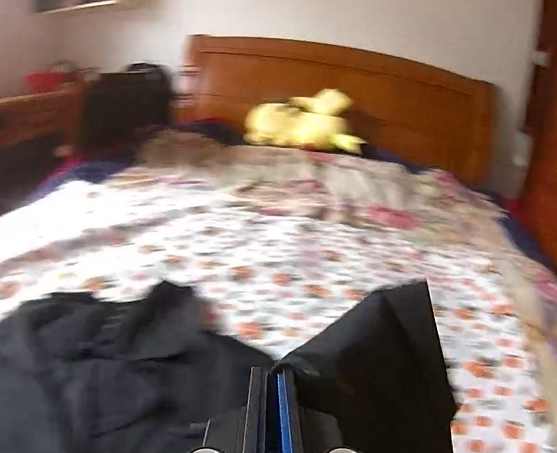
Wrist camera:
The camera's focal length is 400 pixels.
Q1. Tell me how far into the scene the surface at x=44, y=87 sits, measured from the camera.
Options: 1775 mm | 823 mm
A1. 1775 mm

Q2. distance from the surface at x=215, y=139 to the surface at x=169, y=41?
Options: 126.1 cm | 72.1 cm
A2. 72.1 cm

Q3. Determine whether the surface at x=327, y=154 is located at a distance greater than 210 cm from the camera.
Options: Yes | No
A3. No

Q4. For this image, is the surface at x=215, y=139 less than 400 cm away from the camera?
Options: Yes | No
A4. Yes

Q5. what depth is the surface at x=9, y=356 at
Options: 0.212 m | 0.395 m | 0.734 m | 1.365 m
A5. 0.395 m

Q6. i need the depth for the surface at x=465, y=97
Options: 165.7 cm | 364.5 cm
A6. 165.7 cm

